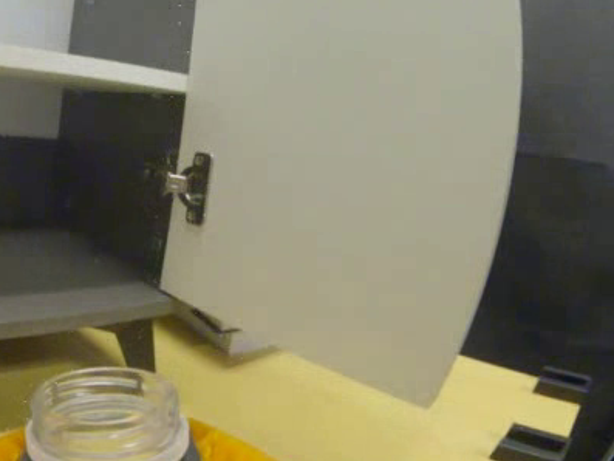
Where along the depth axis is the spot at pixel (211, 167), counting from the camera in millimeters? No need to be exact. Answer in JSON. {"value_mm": 398}
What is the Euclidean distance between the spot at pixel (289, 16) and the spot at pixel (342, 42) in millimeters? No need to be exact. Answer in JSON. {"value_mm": 55}
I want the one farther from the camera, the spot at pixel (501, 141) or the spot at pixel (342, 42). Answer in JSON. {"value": "spot at pixel (342, 42)"}
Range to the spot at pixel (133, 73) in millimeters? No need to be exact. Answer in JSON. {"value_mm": 342}
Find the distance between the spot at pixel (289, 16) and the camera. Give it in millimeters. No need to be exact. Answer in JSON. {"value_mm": 341}
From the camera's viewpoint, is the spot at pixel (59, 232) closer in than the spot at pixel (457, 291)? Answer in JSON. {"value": false}
